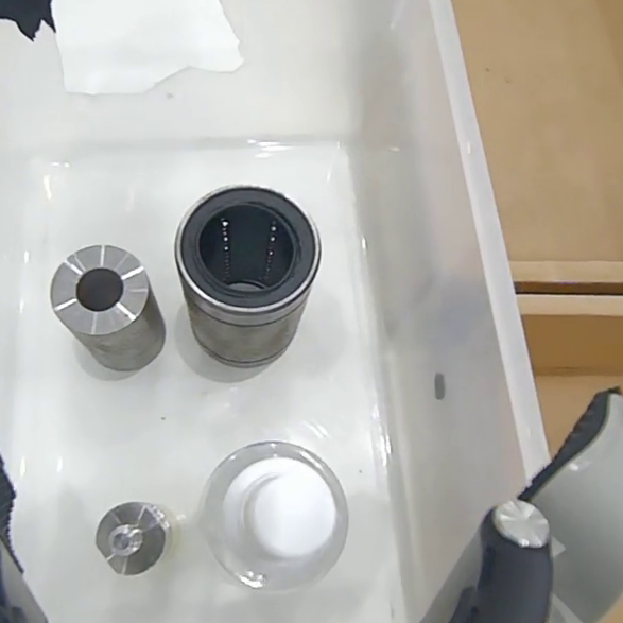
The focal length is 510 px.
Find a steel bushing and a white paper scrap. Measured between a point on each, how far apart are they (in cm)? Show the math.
Steel bushing: pixel (104, 301), depth: about 20.2 cm
White paper scrap: pixel (143, 38), depth: about 21.0 cm
Difference in the image plane: about 11.4 cm
Depth difference = 21.0 - 20.2 = 0.8 cm
Total distance = sqrt(difference in the image plane^2 + depth difference^2) = sqrt(11.4^2 + 0.8^2) = 11.4 cm
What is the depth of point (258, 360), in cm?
23.1
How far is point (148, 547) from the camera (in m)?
0.172
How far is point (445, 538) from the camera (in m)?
0.192
